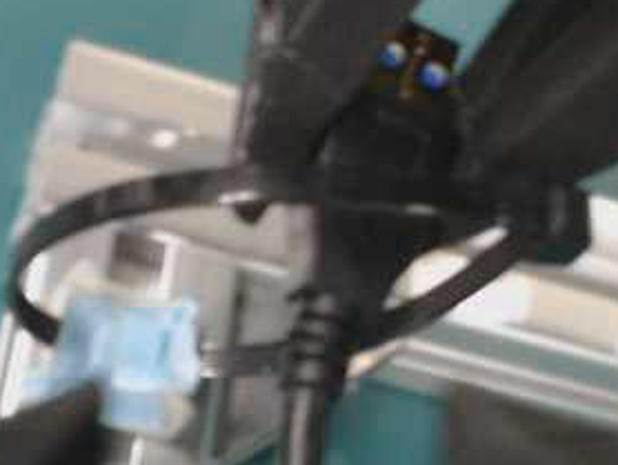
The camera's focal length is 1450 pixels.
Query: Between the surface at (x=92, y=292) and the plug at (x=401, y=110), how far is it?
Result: Around 5.6 centimetres.
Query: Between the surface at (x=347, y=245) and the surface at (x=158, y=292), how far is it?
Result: Around 5.4 centimetres.
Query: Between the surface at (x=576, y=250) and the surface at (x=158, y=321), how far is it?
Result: Around 5.9 centimetres.
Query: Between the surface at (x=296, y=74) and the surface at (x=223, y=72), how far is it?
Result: Around 11.5 centimetres.
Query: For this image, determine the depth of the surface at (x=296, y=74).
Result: Around 13.4 centimetres.
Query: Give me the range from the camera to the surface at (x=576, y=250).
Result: Around 15.0 centimetres.
